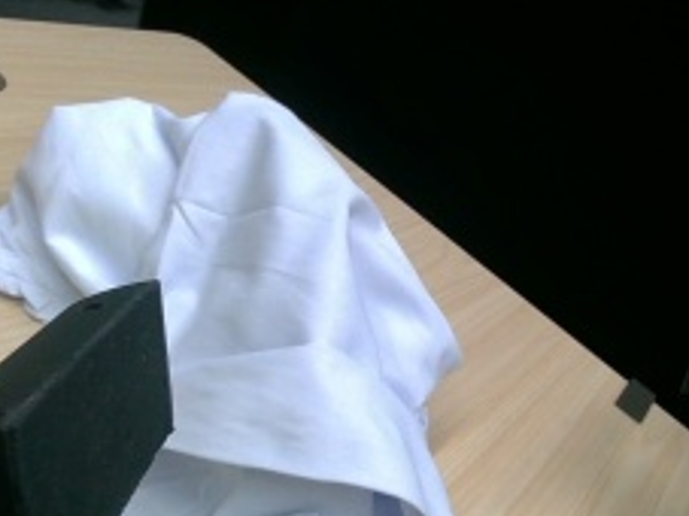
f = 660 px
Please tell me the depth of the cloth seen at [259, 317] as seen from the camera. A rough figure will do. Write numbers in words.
Two hundred thirty-nine millimetres
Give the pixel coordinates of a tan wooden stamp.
Not in view
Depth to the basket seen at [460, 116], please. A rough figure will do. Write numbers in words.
Not found
